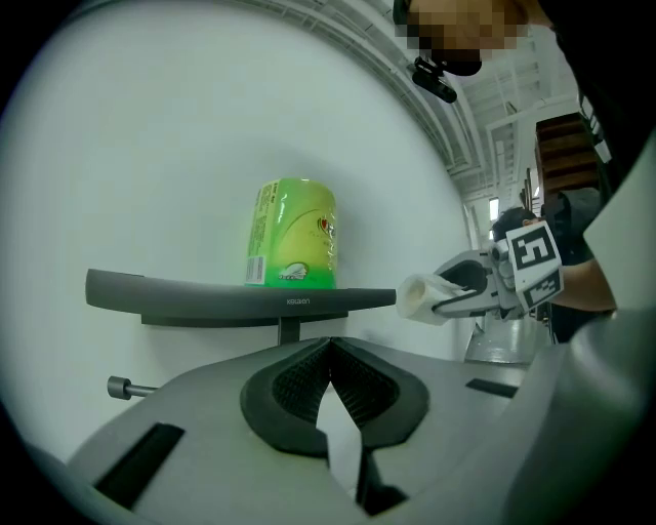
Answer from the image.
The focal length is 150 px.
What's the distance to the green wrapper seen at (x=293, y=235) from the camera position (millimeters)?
123 millimeters
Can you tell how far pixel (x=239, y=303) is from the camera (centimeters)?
8.5 centimeters
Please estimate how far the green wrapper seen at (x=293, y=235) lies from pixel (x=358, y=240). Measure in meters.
0.191 meters
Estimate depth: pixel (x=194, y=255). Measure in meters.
0.138 meters
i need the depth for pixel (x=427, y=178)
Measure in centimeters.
72.8 centimeters
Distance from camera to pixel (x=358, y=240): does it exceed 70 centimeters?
nope
